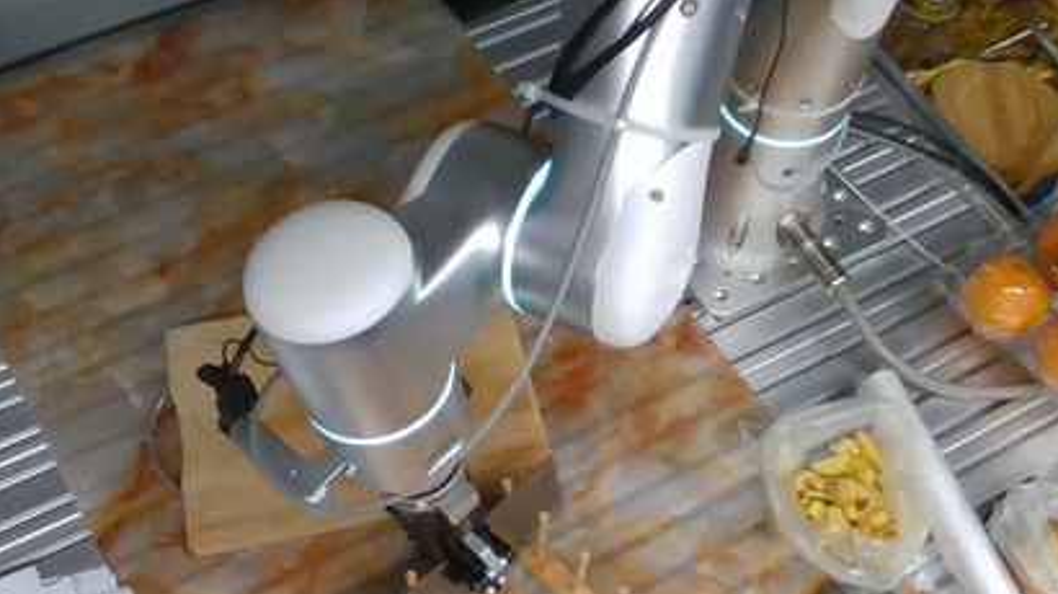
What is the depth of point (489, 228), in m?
0.665
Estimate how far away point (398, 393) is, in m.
0.690
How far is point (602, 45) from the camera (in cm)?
61.5
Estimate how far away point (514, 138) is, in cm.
70.1
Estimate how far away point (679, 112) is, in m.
0.623
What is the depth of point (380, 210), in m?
0.618
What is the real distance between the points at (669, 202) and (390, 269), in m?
0.155
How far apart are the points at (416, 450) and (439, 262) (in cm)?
14.2
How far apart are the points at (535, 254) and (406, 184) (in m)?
0.083
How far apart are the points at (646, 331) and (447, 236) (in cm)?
12.7
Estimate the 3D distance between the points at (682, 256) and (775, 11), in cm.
41.3
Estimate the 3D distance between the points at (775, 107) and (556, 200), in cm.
47.1
